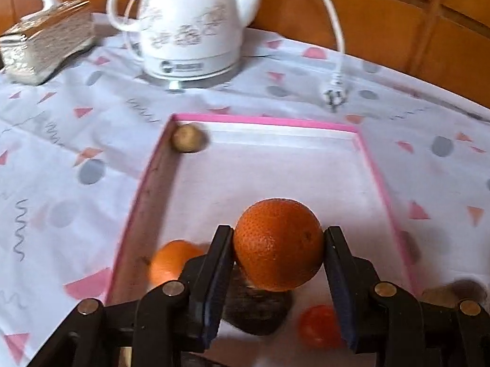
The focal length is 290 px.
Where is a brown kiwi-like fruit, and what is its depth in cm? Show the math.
Location: (188, 138)
Edges: (189, 123), (190, 153)
Size in pixels = √((190 - 189)² + (153 - 123)²) = 30 px
Real size ≈ 2.8 cm
Depth = focal length × real size / size in pixels = 290 × 2.8 / 30 = 27.1 cm
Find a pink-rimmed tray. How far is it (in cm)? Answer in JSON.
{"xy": [364, 158], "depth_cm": 27.5}
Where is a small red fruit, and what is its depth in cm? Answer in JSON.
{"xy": [320, 326], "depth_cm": 14.4}
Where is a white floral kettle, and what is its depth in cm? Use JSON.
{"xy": [190, 16], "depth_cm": 30.8}
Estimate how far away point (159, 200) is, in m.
0.217
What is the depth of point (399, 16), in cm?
39.8
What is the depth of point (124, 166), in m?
0.248
